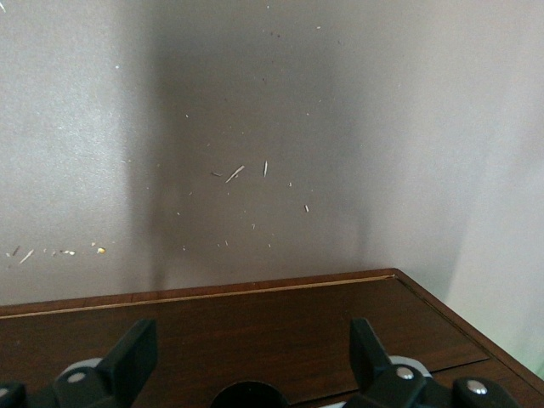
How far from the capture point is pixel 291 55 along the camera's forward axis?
21.8cm

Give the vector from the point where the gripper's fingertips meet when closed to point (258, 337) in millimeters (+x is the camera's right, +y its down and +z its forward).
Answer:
(0, 20, 45)

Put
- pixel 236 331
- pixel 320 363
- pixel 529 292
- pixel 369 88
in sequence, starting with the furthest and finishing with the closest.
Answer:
pixel 529 292 → pixel 369 88 → pixel 236 331 → pixel 320 363

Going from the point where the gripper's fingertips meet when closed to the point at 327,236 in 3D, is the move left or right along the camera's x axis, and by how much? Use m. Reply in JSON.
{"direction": "right", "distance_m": 0.055}

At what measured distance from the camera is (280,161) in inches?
9.48

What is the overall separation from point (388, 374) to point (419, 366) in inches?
3.83

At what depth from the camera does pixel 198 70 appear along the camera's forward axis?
20.3 centimetres

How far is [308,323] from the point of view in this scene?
0.227m

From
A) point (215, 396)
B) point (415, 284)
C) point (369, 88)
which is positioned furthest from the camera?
point (415, 284)

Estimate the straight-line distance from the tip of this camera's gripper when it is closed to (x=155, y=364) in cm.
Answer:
4.8

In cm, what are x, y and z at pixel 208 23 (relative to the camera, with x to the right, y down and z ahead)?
(-4.0, -11.1, 19.6)

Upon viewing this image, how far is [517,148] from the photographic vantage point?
0.310 m

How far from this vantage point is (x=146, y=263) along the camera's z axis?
0.234 m

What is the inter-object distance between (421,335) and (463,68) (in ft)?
0.689

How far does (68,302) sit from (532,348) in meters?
0.553

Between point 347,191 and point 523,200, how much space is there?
210mm

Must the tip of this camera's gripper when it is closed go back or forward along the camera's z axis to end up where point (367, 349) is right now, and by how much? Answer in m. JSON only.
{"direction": "back", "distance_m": 0.042}

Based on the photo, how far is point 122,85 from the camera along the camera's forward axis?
193 millimetres

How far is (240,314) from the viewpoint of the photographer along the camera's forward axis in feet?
0.755

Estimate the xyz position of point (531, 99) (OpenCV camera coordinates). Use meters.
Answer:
(0.233, -0.098, 0.296)

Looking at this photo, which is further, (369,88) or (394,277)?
(394,277)

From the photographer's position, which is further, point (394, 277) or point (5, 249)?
point (394, 277)

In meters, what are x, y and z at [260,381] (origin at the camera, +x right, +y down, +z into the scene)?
(-0.008, 0.093, 0.176)

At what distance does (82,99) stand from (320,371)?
208mm

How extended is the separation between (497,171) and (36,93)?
0.371 m

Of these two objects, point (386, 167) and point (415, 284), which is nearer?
point (386, 167)

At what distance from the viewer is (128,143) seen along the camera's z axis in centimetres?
20.4
